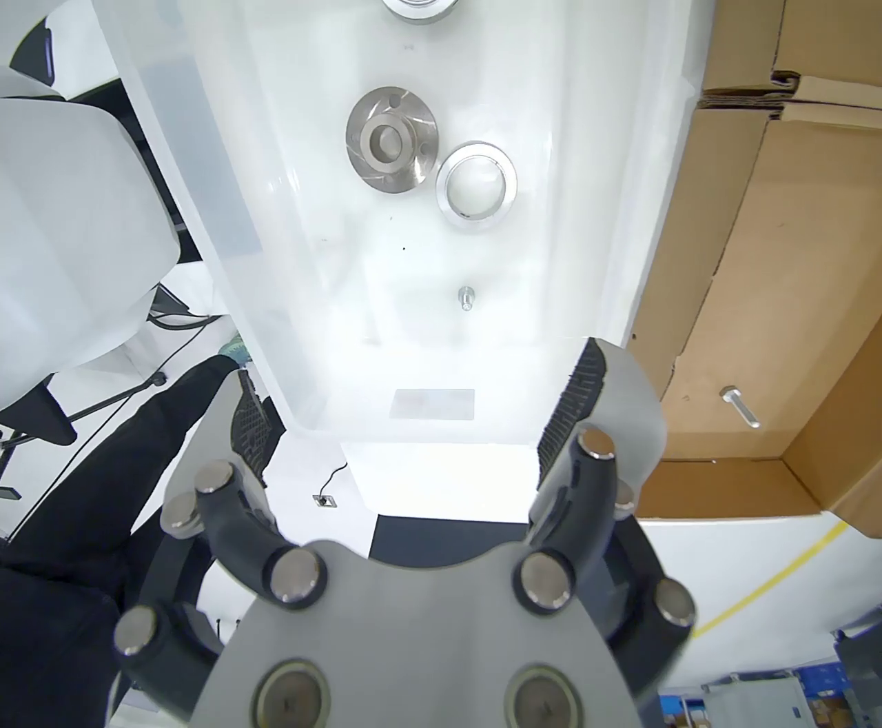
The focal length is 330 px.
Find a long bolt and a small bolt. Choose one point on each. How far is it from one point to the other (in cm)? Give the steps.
Long bolt: pixel (740, 407), depth: about 26.7 cm
Small bolt: pixel (467, 298), depth: about 25.0 cm
Difference across the image: about 25.3 cm
Depth difference = 26.7 - 25.0 = 1.7 cm
Distance = sqrt(difference across the image^2 + depth difference^2) = sqrt(25.3^2 + 1.7^2) = 25.4 cm
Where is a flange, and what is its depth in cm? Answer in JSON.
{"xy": [393, 138], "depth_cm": 18.8}
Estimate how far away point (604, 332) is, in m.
0.262
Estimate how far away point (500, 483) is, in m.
0.399
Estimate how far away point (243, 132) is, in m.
0.207
